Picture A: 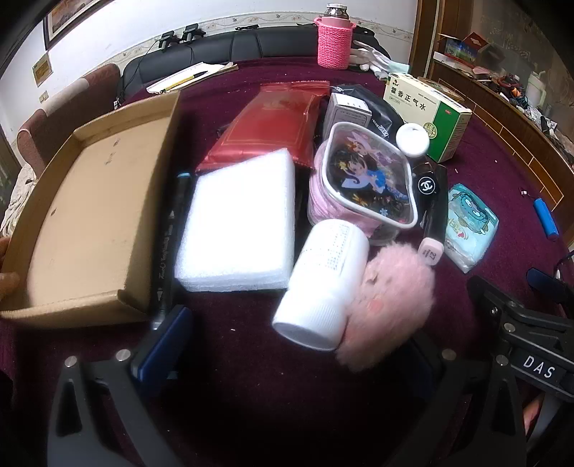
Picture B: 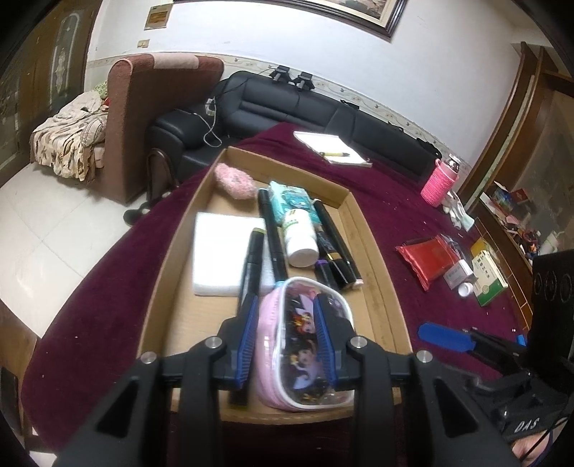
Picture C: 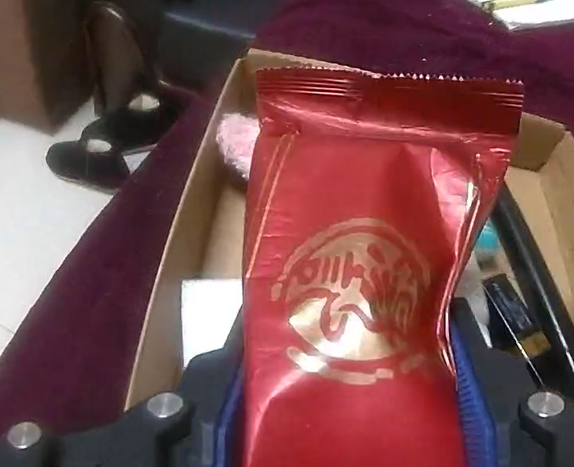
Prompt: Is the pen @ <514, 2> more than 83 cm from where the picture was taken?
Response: No.

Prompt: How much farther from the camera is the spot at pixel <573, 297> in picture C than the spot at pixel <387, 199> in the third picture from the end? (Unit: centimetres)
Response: 10.6 cm.

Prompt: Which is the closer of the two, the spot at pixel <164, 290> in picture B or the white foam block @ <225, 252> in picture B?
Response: The spot at pixel <164, 290> in picture B.

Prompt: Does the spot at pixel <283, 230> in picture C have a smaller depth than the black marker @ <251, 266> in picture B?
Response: Yes.

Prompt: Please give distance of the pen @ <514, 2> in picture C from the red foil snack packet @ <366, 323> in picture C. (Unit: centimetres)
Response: 48.4 cm.

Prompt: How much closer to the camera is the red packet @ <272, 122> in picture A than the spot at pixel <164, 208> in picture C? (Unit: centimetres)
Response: 8.3 cm.

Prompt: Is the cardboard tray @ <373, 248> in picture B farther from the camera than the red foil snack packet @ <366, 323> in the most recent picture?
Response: Yes.

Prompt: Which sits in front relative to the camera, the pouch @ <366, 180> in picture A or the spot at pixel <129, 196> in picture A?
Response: The pouch @ <366, 180> in picture A.

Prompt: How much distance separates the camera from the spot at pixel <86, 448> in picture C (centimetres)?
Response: 7.8 cm.

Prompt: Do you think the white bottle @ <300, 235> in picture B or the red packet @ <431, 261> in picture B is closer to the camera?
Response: The white bottle.

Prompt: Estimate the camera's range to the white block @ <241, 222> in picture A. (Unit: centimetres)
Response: 11.4 cm.

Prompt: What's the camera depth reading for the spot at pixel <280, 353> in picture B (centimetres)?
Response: 9.5 cm.

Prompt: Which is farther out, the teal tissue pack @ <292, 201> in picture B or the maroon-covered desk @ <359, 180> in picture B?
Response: The maroon-covered desk.

